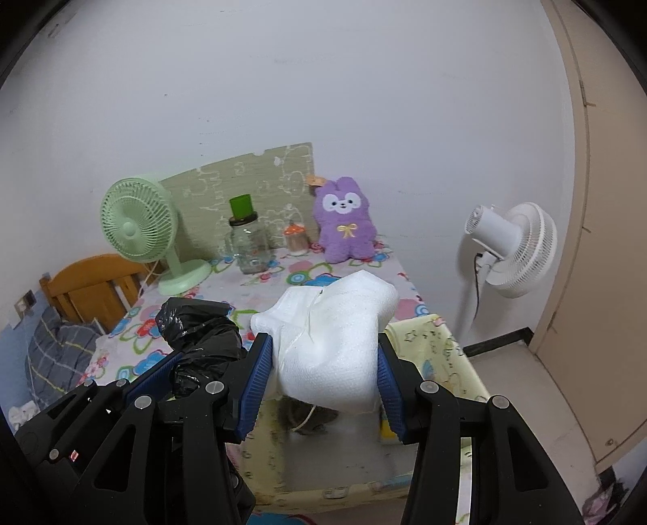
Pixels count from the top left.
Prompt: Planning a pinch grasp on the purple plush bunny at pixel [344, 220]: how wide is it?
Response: I'd estimate 12.7 centimetres.

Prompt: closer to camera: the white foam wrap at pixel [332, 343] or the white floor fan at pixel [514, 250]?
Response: The nearer one is the white foam wrap.

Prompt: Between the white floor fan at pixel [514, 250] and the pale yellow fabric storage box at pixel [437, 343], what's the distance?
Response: About 50.9 centimetres.

